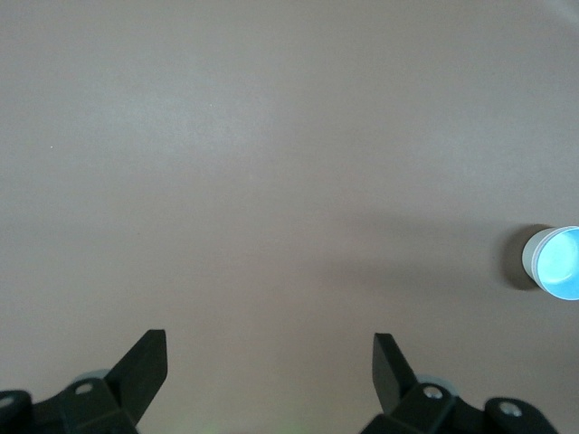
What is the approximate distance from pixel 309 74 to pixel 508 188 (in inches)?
15.29

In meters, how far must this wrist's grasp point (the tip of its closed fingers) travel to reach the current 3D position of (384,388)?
0.055

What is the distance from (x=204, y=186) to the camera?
0.602 metres

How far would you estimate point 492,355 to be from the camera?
633 mm

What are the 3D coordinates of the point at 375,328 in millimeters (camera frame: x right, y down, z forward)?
(151, 194, 631)

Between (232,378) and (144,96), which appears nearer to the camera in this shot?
(144,96)

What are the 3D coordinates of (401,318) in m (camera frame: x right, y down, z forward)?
(0.195, 0.176, 0.627)

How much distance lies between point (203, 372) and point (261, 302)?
0.177 meters

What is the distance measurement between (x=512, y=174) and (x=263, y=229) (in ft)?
1.425

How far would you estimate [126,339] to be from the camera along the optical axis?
0.642 metres

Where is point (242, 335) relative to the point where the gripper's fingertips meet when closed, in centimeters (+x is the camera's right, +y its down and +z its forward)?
(-8.1, 14.7, 47.3)

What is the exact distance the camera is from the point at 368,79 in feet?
1.882

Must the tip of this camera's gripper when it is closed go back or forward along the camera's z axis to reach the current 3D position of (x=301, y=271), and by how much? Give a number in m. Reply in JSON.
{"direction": "forward", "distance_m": 0.455}

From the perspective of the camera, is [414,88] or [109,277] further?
[109,277]

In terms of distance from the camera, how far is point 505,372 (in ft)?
2.091

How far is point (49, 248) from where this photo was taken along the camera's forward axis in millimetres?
622

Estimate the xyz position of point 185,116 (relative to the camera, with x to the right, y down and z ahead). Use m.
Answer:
(-0.180, -0.176, 0.587)

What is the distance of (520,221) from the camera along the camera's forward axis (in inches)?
23.67

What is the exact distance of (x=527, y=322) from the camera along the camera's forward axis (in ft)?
2.048

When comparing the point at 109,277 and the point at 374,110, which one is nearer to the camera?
the point at 374,110

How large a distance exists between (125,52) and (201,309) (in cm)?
45.6

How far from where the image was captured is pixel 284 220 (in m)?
0.607

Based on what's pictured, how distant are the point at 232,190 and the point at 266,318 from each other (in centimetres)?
23.7

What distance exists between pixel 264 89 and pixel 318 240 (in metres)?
0.271

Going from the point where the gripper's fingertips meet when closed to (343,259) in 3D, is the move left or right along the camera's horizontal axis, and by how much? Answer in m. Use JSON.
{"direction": "right", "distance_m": 0.100}
